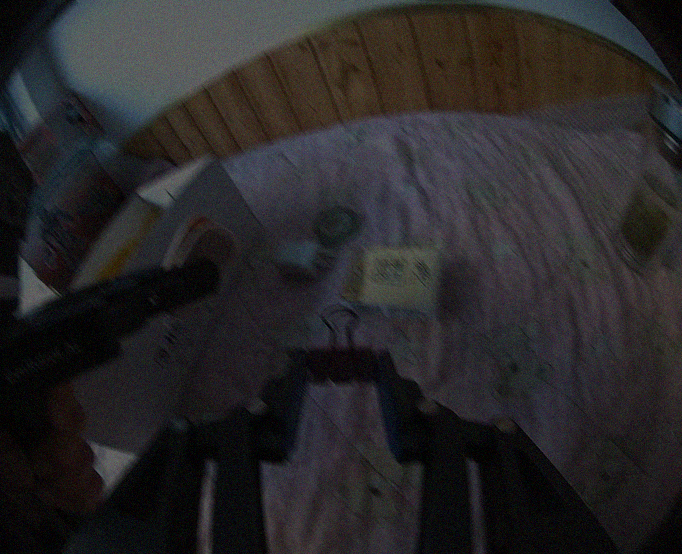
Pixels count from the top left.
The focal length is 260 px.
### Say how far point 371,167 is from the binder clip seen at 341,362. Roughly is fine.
It's about 12 inches.

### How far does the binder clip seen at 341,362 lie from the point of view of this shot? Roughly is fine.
It's about 5 inches away.

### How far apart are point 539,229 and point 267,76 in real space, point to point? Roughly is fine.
It comes to 21 inches.

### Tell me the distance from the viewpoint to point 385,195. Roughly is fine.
Somewhere near 11 inches.

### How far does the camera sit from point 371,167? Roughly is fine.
13 inches or so.

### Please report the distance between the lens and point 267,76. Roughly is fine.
Roughly 15 inches from the viewpoint.

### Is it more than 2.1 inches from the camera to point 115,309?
yes

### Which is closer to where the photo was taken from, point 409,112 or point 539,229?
Point 539,229 is closest.

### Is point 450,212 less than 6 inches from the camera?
no

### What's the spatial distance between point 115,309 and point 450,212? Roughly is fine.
Close to 11 inches.

